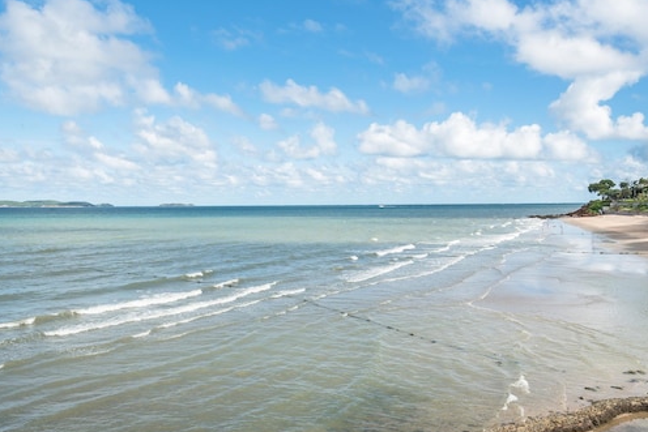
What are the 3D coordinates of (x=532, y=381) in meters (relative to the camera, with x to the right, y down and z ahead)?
(4.89, 3.89, 12.14)

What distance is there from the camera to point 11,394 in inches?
459

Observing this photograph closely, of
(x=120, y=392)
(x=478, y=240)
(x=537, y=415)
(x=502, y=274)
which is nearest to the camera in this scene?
(x=537, y=415)

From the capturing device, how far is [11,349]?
49.4ft

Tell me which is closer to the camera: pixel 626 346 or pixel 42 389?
pixel 42 389

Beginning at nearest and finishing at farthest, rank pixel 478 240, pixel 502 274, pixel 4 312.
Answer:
pixel 4 312
pixel 502 274
pixel 478 240

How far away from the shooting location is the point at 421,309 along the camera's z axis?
20790 millimetres

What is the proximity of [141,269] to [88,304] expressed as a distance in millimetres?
11285

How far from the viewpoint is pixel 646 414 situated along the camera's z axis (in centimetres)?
970

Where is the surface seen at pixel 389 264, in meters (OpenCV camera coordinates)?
(4.67, 3.43, 36.30)

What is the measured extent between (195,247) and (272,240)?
1012 cm

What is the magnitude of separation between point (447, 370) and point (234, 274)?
19669 millimetres

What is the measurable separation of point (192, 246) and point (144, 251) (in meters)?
6.16

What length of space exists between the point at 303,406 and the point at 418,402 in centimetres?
246

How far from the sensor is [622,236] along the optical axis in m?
60.5

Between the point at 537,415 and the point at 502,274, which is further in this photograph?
the point at 502,274

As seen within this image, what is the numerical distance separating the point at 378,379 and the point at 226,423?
412cm

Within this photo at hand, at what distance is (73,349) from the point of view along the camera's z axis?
15.2 meters

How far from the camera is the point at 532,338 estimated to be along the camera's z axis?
16.1 metres

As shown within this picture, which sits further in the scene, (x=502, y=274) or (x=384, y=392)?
(x=502, y=274)

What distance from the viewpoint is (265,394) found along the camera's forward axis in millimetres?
11686

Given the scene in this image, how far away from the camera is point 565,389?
37.7 feet

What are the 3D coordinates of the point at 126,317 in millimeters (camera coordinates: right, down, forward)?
(-7432, 3827, 19142)
